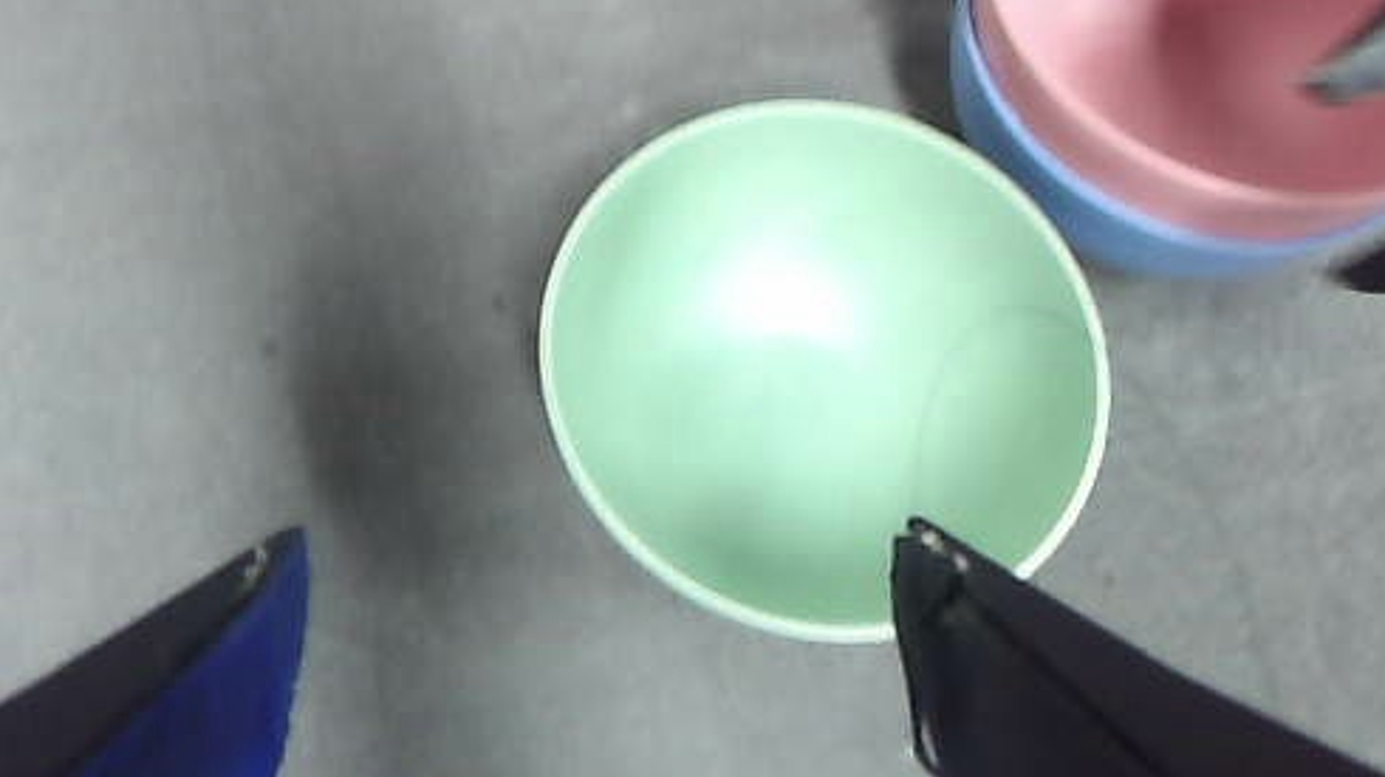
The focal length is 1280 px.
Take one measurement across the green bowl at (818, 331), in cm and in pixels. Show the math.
True size ≈ 15.0 cm
Opposite edges: (574, 480), (1067, 249)
Size in pixels = √((1067 − 574)² + (480 − 249)²) = 544 px
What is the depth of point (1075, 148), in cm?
35.5
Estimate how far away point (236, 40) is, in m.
0.46
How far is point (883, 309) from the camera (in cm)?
40.5
